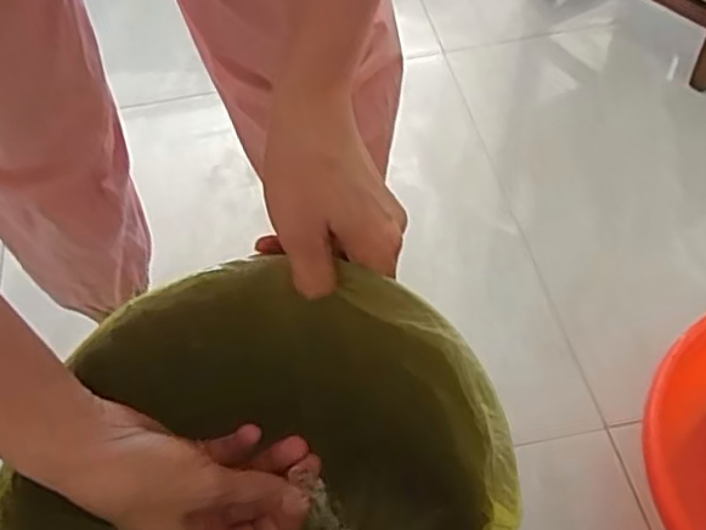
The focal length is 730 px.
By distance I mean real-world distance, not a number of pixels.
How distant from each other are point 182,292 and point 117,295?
1.187ft

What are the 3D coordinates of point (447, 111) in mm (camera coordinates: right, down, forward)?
(158, -256, 1265)

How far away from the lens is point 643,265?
3.616 ft

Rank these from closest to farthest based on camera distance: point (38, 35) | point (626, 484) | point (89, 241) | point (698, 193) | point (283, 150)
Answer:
1. point (283, 150)
2. point (38, 35)
3. point (89, 241)
4. point (626, 484)
5. point (698, 193)

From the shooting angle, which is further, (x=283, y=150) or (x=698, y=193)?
(x=698, y=193)

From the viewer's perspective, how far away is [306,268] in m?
0.362

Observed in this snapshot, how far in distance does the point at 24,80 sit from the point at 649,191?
0.972 m

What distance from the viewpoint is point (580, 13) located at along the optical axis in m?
1.496

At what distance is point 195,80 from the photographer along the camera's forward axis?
53.55 inches

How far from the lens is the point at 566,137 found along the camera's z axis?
1.234 m

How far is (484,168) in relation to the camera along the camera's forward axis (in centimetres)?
122.4

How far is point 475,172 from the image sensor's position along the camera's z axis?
1213 mm

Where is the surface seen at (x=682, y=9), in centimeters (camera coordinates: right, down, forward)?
(54.0, -41.6, 125.4)

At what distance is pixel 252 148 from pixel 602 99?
80.9 centimetres

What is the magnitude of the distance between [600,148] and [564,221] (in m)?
0.174

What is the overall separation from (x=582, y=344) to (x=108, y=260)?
2.065 ft

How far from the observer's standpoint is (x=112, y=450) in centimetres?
33.0

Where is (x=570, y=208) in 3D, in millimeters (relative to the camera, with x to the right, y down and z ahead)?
(338, -85, 1160)

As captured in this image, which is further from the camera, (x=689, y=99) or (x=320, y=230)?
(x=689, y=99)

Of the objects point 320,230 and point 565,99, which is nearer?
point 320,230

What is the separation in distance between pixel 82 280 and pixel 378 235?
0.419 m

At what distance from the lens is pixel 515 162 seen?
4.067ft

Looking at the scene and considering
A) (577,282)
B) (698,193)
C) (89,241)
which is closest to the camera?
(89,241)
